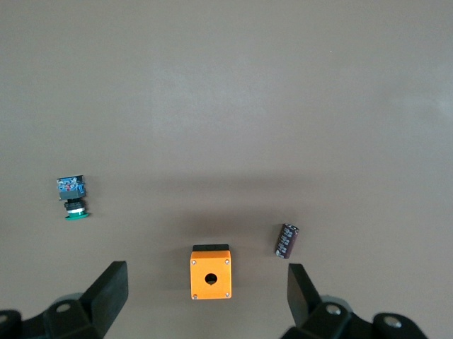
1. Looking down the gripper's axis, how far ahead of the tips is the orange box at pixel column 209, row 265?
roughly 30cm
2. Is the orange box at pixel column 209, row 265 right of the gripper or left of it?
left
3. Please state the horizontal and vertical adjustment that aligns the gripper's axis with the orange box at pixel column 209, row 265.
left by 2cm, down by 14cm
